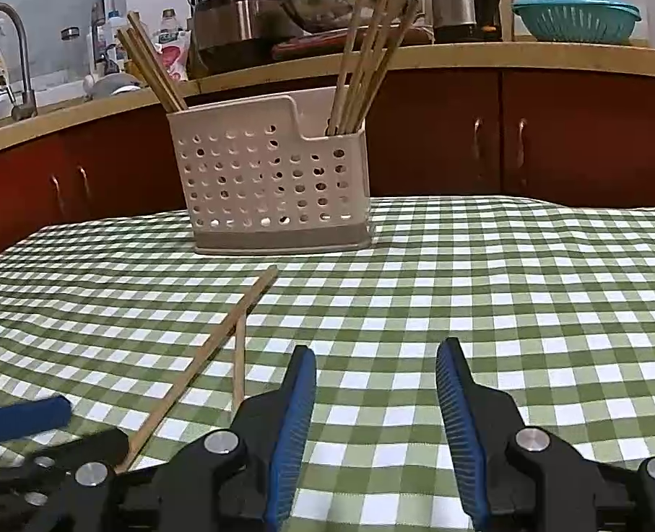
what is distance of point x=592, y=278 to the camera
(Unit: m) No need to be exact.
Roughly 0.30 meters from the viewpoint.
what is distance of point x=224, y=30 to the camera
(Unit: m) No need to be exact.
Roughly 1.02 meters from the viewpoint.
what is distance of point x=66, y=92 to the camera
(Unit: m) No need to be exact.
Roughly 1.18 meters from the viewpoint.
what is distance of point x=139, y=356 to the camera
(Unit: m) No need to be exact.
Roughly 0.29 meters from the viewpoint.
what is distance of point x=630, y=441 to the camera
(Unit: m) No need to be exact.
Roughly 0.16 meters from the viewpoint.
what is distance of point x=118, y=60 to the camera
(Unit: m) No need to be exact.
Roughly 1.19 meters from the viewpoint.
